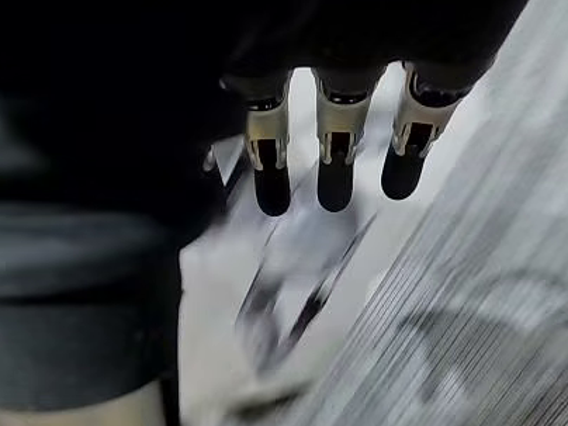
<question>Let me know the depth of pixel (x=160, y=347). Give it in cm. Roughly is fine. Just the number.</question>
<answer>6</answer>
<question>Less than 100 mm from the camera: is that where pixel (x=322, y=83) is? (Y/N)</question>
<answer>N</answer>
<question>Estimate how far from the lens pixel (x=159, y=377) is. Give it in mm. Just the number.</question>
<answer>65</answer>
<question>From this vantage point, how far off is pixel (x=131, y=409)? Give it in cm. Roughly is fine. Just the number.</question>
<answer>6</answer>
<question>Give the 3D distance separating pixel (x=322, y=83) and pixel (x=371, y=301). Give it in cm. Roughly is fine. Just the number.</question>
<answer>45</answer>
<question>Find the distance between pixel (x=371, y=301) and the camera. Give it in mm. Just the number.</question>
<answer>538</answer>
